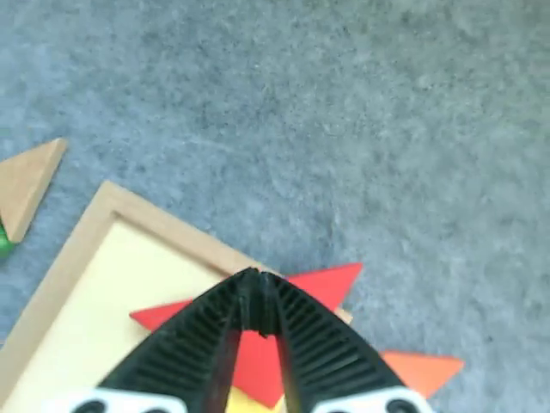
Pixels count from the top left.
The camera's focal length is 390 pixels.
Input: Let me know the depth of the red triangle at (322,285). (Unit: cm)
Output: Looks like 15.4 cm.
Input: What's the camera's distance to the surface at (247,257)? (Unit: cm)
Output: Approximately 16.4 cm.
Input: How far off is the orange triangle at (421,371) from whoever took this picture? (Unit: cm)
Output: Maybe 16.1 cm.
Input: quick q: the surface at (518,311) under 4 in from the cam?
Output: no
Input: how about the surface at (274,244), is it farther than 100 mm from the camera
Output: yes
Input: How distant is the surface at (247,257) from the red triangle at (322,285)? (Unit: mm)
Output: Straight line: 34 mm.
